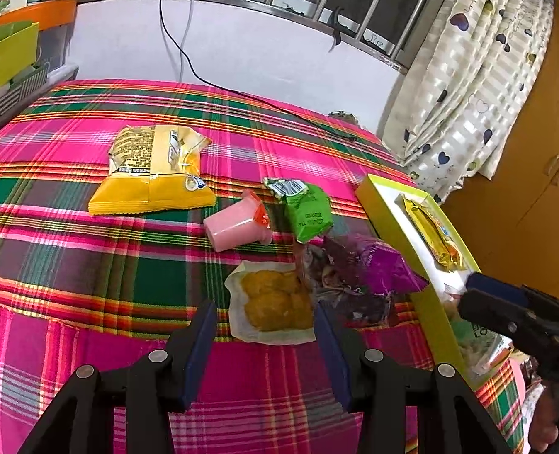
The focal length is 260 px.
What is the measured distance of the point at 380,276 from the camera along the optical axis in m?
0.161

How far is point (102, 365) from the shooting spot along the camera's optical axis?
105 mm

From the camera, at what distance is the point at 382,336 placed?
0.191 m

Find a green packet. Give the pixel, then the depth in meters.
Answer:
(306, 208), 0.215 meters

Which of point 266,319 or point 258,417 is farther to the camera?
point 266,319

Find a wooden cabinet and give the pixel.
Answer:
(547, 163)

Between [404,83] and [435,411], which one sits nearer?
[435,411]

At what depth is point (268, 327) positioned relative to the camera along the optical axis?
0.513ft

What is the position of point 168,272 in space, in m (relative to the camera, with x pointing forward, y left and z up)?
(0.165, 0.077, -0.031)

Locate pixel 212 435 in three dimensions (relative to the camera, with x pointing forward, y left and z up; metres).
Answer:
(0.103, 0.036, -0.115)

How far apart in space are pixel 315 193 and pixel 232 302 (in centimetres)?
12.3

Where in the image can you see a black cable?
(212, 83)

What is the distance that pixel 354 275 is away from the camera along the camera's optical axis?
162 mm

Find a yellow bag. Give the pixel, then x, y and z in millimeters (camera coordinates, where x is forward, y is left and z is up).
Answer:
(153, 171), at (172, 94, 43)

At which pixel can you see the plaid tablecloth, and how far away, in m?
(57,221), 0.150 m

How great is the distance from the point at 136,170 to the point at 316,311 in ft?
0.517

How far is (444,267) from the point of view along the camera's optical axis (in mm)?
296

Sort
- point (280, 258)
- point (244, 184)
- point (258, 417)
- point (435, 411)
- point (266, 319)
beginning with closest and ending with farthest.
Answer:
point (435, 411), point (258, 417), point (266, 319), point (280, 258), point (244, 184)

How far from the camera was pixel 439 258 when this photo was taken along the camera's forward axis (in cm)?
28.7

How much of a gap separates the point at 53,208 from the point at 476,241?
1200 mm

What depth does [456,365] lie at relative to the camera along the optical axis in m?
0.161

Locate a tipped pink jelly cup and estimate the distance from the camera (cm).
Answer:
(236, 225), 18.2 cm

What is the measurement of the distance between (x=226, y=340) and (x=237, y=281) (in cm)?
4.2
